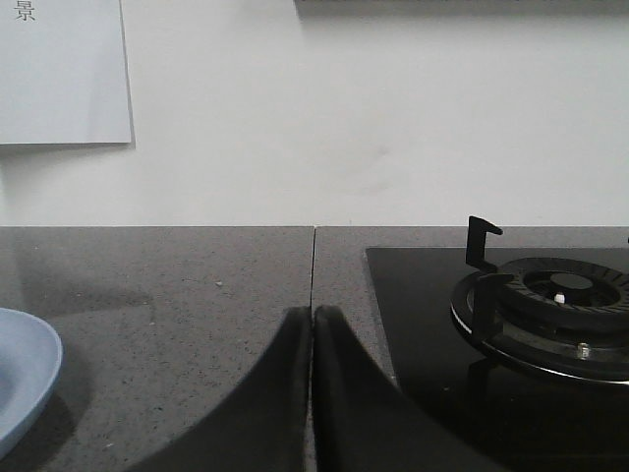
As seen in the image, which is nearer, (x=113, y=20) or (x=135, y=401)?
(x=135, y=401)

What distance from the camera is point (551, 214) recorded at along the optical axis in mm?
628

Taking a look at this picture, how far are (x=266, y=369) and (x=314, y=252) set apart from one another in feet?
1.532

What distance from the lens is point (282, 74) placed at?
59.0cm

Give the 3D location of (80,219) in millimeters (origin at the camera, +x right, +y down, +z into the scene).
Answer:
(-317, 0, 655)

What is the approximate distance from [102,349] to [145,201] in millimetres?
317

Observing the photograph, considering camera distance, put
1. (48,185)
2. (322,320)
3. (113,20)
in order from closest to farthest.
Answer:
1. (322,320)
2. (113,20)
3. (48,185)

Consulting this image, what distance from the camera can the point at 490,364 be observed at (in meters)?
0.328

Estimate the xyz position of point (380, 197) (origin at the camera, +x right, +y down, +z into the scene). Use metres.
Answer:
(0.083, -0.030, 0.630)

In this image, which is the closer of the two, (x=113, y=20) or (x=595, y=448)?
(x=595, y=448)

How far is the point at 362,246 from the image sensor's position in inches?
22.35

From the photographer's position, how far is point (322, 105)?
0.599 metres

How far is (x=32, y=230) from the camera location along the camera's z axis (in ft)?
2.081

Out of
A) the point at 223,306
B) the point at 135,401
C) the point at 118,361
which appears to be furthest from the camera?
the point at 223,306

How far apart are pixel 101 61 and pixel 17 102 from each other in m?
0.109

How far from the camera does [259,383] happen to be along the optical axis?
81 millimetres

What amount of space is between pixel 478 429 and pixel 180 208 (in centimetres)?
48.0

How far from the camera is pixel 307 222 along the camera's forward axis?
2.116ft

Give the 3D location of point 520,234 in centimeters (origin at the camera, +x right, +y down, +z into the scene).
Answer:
(25.0, 1.8, 60.2)

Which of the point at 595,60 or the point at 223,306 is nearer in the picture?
the point at 223,306

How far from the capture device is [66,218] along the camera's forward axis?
655mm

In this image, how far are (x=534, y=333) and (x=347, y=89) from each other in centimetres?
36.5

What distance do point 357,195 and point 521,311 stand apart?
1.023 ft
